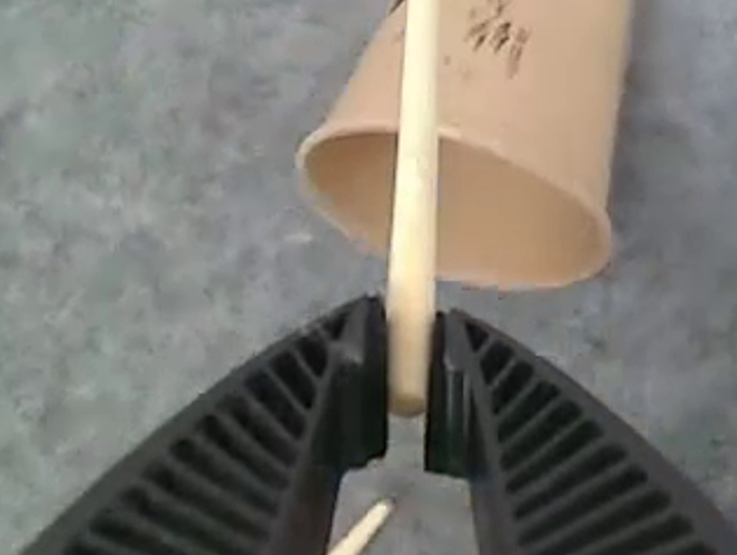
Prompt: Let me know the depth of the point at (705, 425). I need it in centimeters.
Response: 27.1

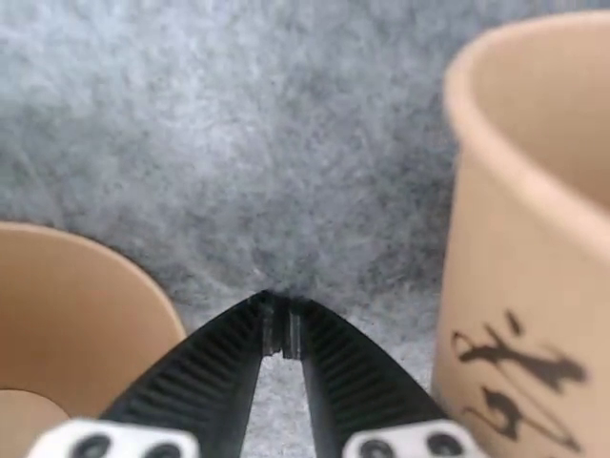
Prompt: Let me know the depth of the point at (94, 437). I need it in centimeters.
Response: 7.2

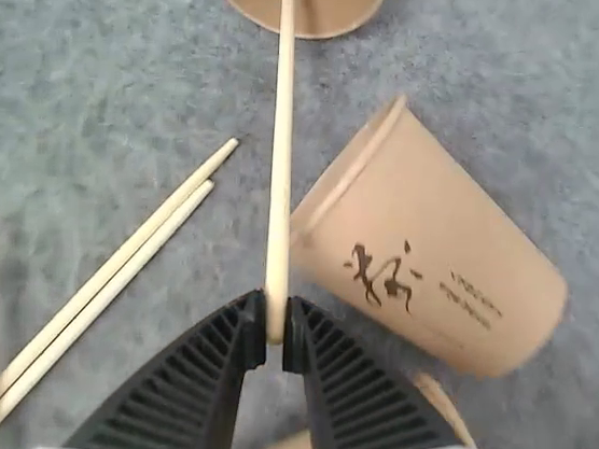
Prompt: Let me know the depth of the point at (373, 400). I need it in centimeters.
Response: 9.1

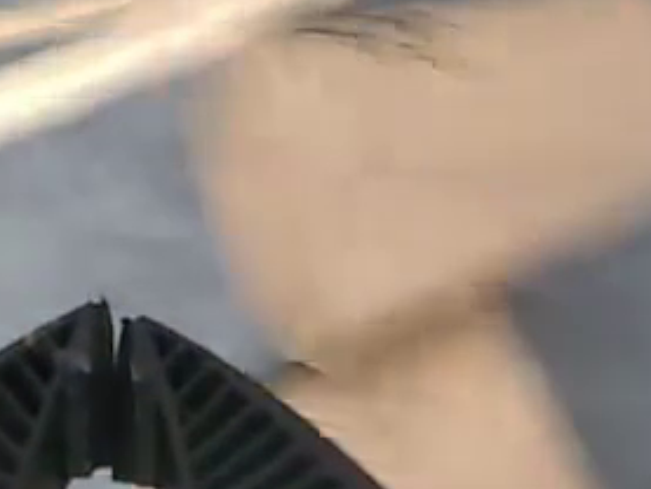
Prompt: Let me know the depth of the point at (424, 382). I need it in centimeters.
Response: 23.1

